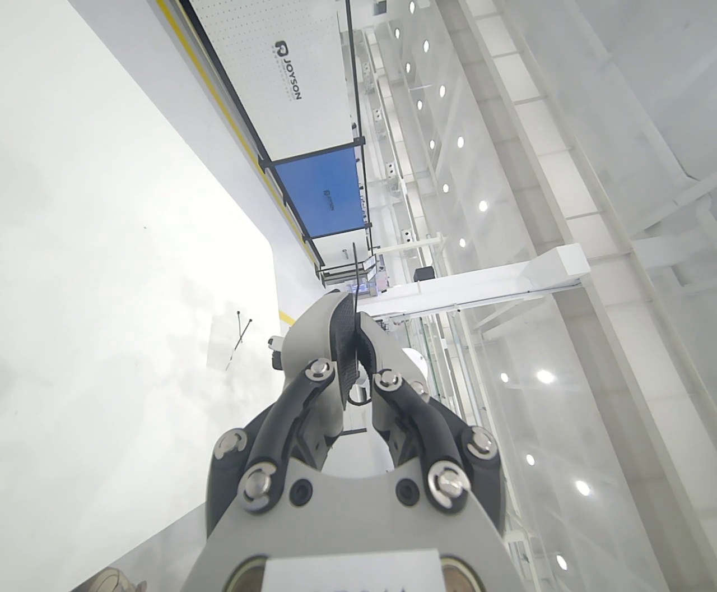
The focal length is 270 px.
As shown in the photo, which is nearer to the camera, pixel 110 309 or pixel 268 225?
pixel 110 309

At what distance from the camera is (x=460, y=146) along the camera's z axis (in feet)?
14.360

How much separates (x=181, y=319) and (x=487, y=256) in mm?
4595

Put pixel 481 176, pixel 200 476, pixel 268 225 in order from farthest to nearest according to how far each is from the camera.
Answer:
pixel 481 176 → pixel 268 225 → pixel 200 476

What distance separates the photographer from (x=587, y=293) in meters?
2.344

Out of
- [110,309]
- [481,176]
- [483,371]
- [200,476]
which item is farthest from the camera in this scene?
[483,371]

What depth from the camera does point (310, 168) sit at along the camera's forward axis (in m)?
2.520

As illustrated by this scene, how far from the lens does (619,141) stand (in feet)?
7.161

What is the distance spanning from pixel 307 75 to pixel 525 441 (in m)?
4.916

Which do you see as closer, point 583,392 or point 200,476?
point 200,476

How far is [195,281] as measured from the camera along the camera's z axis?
42.1cm

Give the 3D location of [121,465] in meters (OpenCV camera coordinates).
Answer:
(-0.237, 0.158, 0.253)

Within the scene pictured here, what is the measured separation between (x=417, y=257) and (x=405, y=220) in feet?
2.821

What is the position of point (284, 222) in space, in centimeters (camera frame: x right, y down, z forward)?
(-77.7, -99.6, 287.1)

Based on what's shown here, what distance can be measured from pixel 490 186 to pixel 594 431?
133.01 inches

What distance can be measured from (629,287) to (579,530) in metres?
2.769

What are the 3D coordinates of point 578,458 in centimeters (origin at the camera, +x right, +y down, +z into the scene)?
(250.5, 162.9, 273.1)

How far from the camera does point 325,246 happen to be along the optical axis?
12.967ft

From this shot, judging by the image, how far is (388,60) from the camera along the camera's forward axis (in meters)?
5.361

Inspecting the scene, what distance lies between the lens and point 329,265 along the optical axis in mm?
4566

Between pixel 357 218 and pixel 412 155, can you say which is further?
pixel 412 155

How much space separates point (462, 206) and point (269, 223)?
3709 mm

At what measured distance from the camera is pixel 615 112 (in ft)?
7.147
